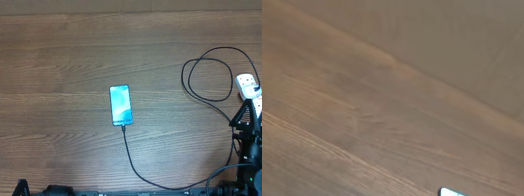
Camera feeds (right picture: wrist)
Say the depth of the point at (347,57).
Answer: 81.3 cm.
Please compute the straight-line distance between the point at (412,153) and the brown cardboard wall seen at (508,35).
Answer: 37.4 cm.
How far into the scene is the point at (520,21), counting from the camera?
Answer: 78.2 cm.
What's the distance between the point at (347,57) and the point at (406,20)?
Answer: 17.3 cm.
